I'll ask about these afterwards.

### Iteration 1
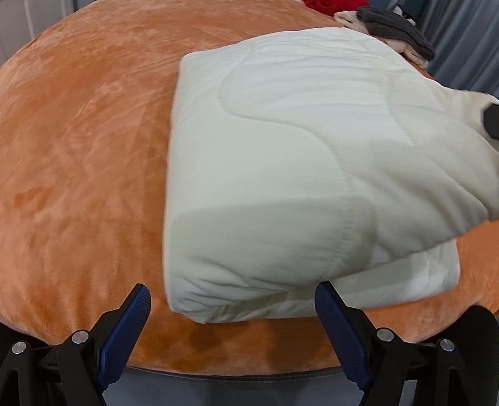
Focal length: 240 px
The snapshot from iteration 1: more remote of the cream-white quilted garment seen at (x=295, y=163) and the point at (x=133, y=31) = the point at (x=133, y=31)

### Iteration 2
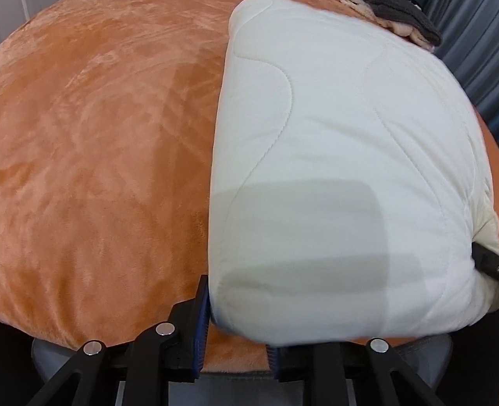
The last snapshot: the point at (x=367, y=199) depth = 7.9 centimetres
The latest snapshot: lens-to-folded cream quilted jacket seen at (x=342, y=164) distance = 8.4 centimetres
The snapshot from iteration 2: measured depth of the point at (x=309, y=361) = 6.1 centimetres
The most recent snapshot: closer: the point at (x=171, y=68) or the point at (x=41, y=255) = the point at (x=41, y=255)
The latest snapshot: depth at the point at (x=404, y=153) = 8.7 centimetres
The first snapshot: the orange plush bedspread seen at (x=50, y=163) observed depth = 18.1 centimetres
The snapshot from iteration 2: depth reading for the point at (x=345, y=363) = 6.1 centimetres
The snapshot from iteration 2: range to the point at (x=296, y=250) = 7.6 centimetres
